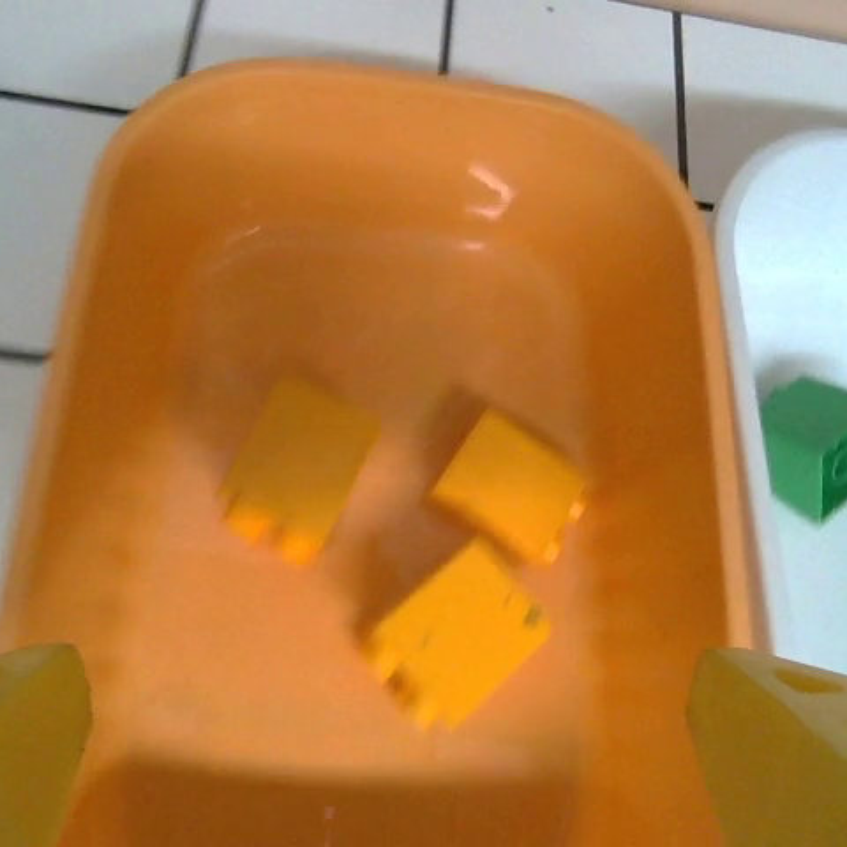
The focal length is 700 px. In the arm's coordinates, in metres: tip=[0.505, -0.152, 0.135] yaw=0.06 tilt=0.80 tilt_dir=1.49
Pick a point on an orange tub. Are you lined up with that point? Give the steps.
Orange tub: pixel (82, 389)
Where the gripper would land if lowered vertically: (326, 673)
Offset right in the image ≈ -0.064 m
Offset up in the image ≈ 0.064 m
Image right, in the arm's axes = (cos(yaw), sin(yaw)) = (cos(0.06), sin(0.06)) = (0.998, 0.060)
Image up, in the arm's axes = (-sin(yaw), cos(yaw)) = (-0.060, 0.998)
Move = offset right · image right + offset up · image up = -0.064 · (0.998, 0.060) + 0.064 · (-0.060, 0.998) = (-0.068, 0.060) m
Target = tip + move = (0.505, -0.152) + (-0.068, 0.060) = (0.437, -0.092) m
Length of the move = √((-0.068)² + 0.060²) = 0.091 m
Lined up (within 0.02 m)? 0.091 ≥ 0.02, so no
